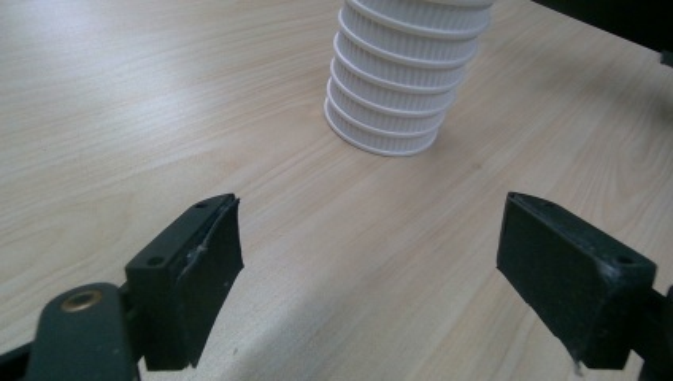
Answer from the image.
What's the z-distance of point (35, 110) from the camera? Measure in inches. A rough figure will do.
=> 7 in
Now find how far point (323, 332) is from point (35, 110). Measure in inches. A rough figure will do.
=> 8 in
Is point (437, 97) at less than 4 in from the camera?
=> no
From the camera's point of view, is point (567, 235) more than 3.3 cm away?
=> yes
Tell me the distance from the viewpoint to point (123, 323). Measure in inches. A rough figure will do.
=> 2 in
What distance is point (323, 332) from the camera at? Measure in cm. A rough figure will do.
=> 14 cm
